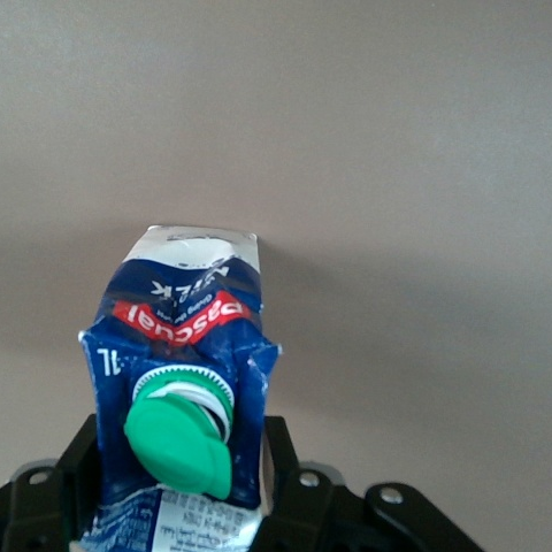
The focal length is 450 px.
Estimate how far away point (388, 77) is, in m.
0.28
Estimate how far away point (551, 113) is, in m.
0.28
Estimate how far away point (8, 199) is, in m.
0.30
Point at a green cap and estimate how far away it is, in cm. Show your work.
Location: (174, 436)
Edges: (177, 490), (179, 366)
Apparent size = sqrt((179 - 177)^2 + (490 - 366)^2) = 124 px
Actual size ≈ 3.5 cm
Depth = focal length * actual size / apparent size = 450 * 3.5 / 124 = 12.7 cm
